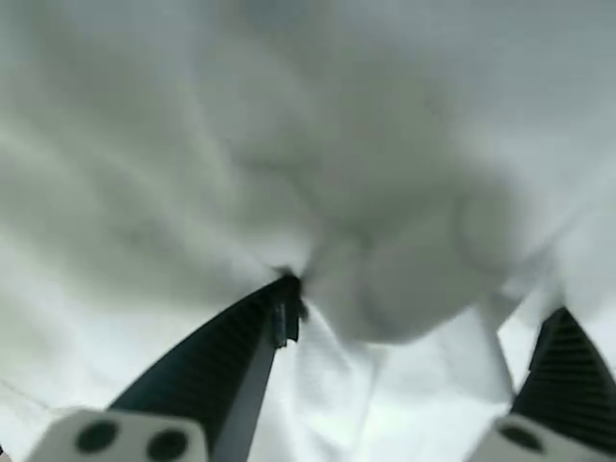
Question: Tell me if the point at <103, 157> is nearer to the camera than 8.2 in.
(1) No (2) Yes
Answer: 2

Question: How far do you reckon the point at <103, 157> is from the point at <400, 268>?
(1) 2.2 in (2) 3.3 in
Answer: 2

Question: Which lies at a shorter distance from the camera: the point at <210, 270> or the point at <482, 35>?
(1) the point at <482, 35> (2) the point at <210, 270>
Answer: 1

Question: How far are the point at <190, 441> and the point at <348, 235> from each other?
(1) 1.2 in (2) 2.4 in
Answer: 2

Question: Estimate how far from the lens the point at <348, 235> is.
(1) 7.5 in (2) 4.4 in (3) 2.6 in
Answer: 2

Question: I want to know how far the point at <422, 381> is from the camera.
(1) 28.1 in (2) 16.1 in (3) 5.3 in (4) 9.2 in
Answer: 3

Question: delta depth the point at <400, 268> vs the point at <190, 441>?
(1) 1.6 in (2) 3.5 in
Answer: 1

